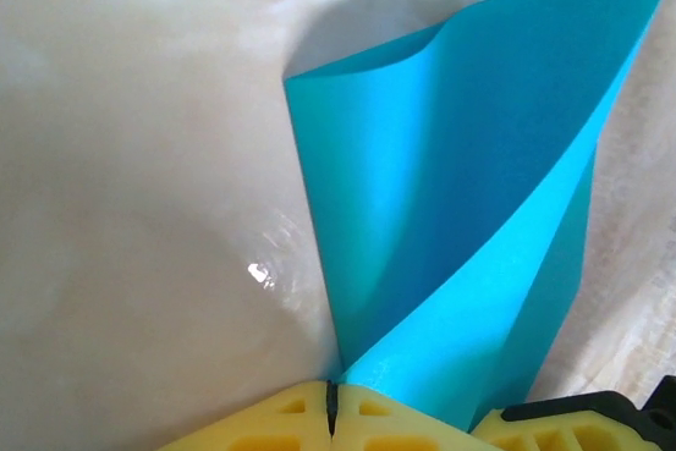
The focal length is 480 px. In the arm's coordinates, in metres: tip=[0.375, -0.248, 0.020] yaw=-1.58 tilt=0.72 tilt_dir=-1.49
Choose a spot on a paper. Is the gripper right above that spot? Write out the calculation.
Paper: at (448, 138)
Where the gripper would land: (321, 399)
Gap right in the picture: about 0.025 m
Gap up in the picture: about 0.050 m
Picture right, in the arm's axes = (cos(yaw), sin(yaw)) = (cos(-1.58), sin(-1.58)) = (-0.009, -1.000)
Picture up, in the arm's axes = (-sin(yaw), cos(yaw)) = (1.000, -0.009)
Move = gap right * picture right + gap up * picture up = 0.025 * (-0.009, -1.000) + 0.050 * (1.000, -0.009) = (0.050, -0.025) m
Goal = tip + move = (0.375, -0.248) + (0.050, -0.025) = (0.425, -0.273) m
Length of the move = sqrt(0.050^2 + (-0.025)^2) = 0.056 m
Lined up (within 0.02 m)? 0.056 >= 0.02, so no
